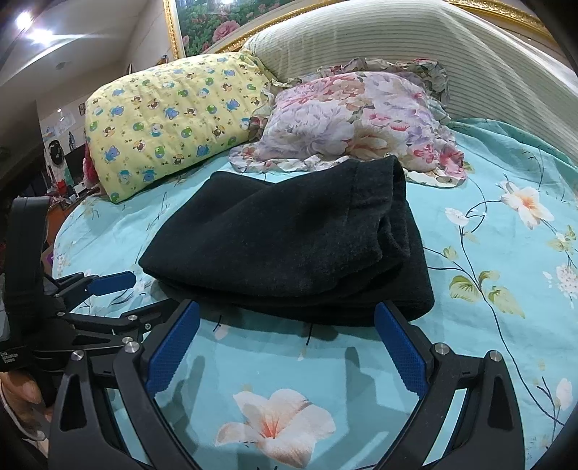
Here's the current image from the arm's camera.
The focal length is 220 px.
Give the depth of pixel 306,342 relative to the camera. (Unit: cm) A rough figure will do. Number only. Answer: 15
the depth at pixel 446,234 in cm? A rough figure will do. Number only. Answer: 20
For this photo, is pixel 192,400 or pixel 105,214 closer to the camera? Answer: pixel 192,400
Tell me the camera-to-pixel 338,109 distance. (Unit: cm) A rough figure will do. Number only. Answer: 36
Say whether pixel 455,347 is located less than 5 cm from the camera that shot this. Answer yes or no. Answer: no
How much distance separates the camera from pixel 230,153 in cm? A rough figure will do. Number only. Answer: 48
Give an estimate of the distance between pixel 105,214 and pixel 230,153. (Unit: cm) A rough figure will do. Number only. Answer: 31
